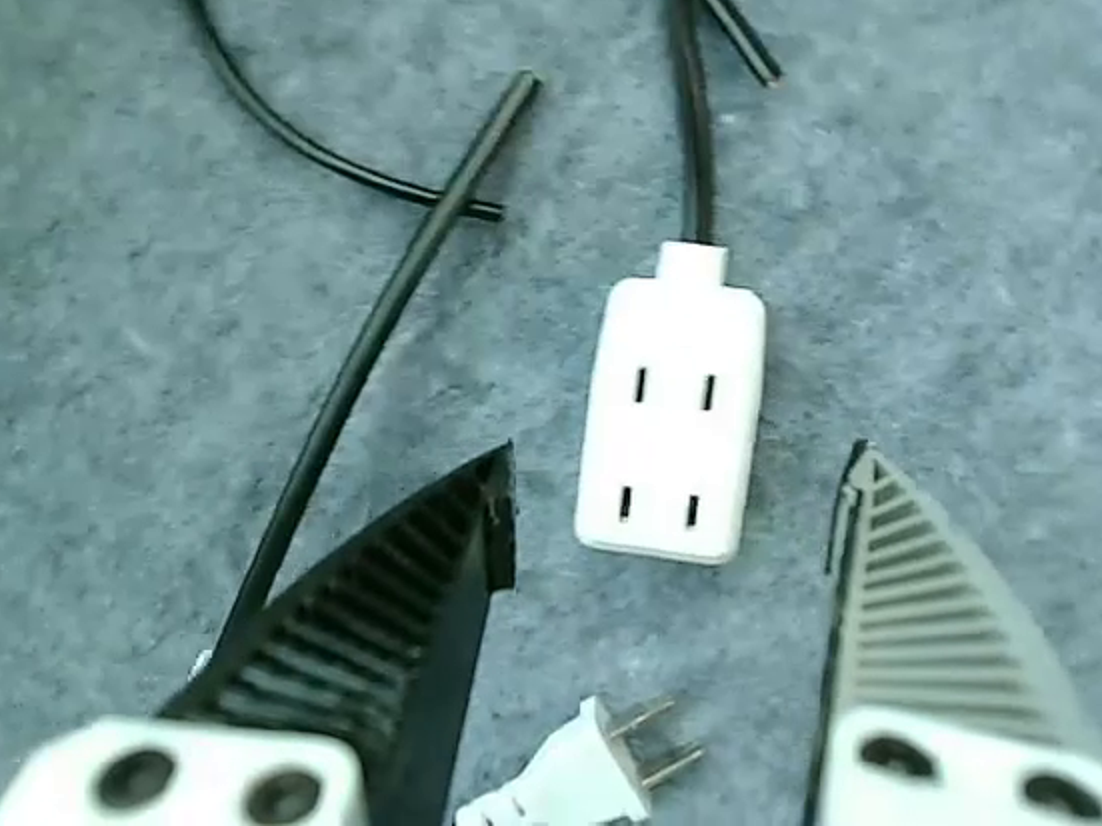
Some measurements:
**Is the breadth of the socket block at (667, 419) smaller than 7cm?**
yep

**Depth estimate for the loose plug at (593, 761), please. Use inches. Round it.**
approx. 7in

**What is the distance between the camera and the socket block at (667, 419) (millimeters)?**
approx. 160mm

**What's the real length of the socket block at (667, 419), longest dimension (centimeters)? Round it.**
approx. 6cm

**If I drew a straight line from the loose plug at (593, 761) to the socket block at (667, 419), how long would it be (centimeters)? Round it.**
approx. 7cm

